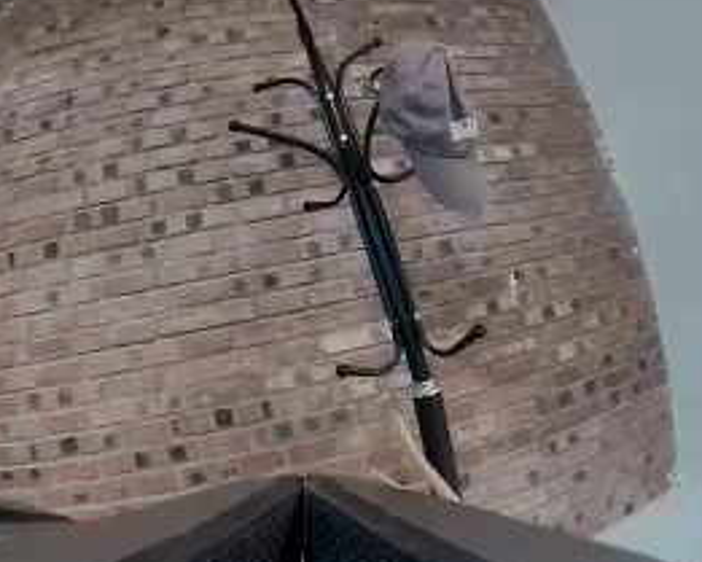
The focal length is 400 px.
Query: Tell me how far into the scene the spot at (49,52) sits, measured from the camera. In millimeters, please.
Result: 911 millimeters or so.
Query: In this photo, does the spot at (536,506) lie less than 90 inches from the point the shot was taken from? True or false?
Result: True.
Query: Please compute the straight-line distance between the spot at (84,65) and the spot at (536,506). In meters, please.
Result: The distance is about 1.758 meters.
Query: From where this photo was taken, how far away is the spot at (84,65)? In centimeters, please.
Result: The depth is 92.7 centimeters.
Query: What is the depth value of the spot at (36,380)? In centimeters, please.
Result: About 79.1 centimeters.
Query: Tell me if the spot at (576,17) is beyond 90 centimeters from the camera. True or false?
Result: True.
